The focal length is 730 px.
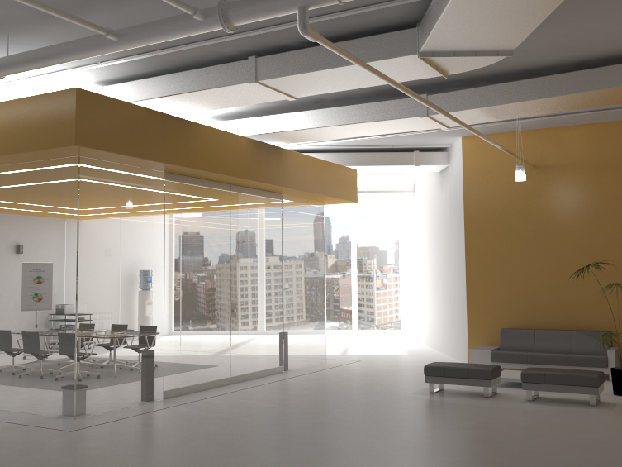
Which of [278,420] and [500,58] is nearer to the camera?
[500,58]

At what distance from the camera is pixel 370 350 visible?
1739 centimetres

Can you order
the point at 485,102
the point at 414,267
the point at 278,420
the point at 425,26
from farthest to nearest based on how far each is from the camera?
the point at 414,267
the point at 485,102
the point at 278,420
the point at 425,26

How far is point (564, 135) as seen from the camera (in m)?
13.9

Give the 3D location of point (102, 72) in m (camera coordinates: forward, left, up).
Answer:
(9.69, 2.81, 2.17)

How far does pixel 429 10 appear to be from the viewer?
730 cm

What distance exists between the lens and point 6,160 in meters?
9.44

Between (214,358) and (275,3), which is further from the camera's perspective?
(214,358)

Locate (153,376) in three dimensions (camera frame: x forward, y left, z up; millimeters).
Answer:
(10274, 2224, -2013)

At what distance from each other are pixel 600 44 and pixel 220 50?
15.1ft

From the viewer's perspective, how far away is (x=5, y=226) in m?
9.71

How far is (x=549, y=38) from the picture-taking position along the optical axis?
871 centimetres

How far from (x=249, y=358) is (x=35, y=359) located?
13.5 feet

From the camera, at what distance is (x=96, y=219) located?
9.37 meters

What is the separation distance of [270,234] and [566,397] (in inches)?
219

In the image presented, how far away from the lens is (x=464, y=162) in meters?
14.7

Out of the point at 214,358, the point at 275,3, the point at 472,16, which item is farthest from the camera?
the point at 214,358

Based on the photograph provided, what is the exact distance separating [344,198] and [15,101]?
7.43 metres

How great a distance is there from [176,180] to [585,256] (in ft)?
24.9

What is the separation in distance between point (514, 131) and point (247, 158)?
220 inches

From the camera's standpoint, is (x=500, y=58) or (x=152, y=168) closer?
(x=500, y=58)

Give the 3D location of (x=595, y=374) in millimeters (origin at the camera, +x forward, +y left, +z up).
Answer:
(10105, -3809, -1877)

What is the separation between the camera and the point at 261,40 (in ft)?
28.0
